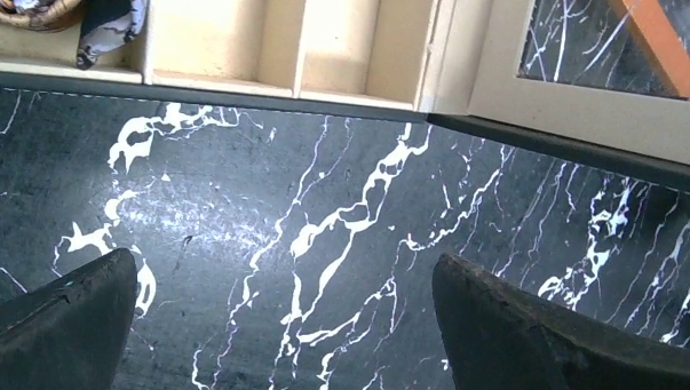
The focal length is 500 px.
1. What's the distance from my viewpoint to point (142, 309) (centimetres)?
24.2
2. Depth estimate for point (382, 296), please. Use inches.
12.4
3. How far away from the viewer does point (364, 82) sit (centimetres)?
26.0
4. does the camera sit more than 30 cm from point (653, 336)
Yes.
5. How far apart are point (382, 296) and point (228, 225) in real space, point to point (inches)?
4.6
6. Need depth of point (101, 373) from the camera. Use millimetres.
114
